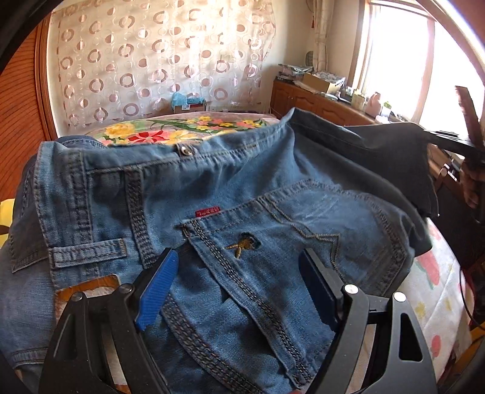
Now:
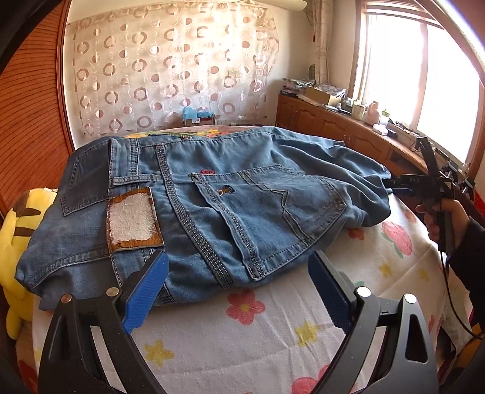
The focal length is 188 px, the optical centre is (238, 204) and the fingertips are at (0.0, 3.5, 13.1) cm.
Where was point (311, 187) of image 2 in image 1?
[363, 221]
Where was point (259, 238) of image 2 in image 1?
[305, 333]
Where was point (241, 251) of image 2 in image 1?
[283, 363]
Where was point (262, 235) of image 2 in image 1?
[309, 324]
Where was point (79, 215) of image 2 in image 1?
[26, 279]
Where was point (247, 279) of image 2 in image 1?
[291, 389]
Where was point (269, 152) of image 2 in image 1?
[293, 157]
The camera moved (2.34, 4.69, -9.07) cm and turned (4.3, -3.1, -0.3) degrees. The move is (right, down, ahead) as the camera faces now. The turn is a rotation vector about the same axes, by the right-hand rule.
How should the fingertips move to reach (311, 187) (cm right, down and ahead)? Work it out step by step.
Same point in image 1: (363, 221)
Lens distortion: too large to triangulate
Estimated depth ≈ 21.1 cm
Right of the camera ≈ 8.7 cm
Down from the camera ≈ -2.0 cm
From the fingertips = (right, down, depth) - fingertips = (8.7, -2.0, 21.1) - (0.0, 3.5, 13.1) = (8.7, -5.5, 8.0) cm
Between the fingers? no
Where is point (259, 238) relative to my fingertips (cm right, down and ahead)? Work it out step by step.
Same point in image 1: (305, 333)
Lens distortion: too large to triangulate
Estimated depth ≈ 16.6 cm
Right of the camera = (x - centre x) · depth / focal length = (259 - 238) · 16.6 / 188 = 1.9 cm
Down from the camera = (y - centre y) · depth / focal length = (238 - 204) · 16.6 / 188 = 3.0 cm
From the fingertips = (right, down, depth) - fingertips = (1.9, 3.0, 16.6) - (0.0, 3.5, 13.1) = (1.9, -0.5, 3.5) cm
Between the fingers? no
